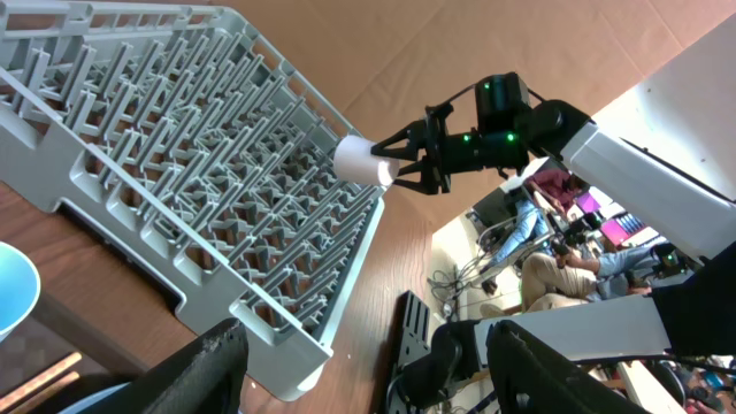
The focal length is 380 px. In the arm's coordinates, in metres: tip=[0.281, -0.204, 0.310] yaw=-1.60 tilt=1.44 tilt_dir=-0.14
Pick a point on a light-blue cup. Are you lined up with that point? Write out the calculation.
Light-blue cup: pixel (18, 274)
Spot straight below the gripper: below the picture
Offset right in the picture: about -0.108 m
Offset up in the picture: about 0.117 m
Picture right, in the arm's axes = (cos(yaw), sin(yaw)) = (cos(-1.60), sin(-1.60)) = (-0.029, -1.000)
Picture up, in the arm's axes = (-sin(yaw), cos(yaw)) = (1.000, -0.029)
Move = offset right * picture right + offset up * picture up = -0.108 * (-0.029, -1.000) + 0.117 * (1.000, -0.029) = (0.120, 0.105) m
New position = tip + move = (0.281, -0.204) + (0.120, 0.105) = (0.401, -0.099) m
Distance to move = sqrt(0.120^2 + 0.105^2) = 0.159 m
Lined up (within 0.02 m)? 0.159 >= 0.02, so no
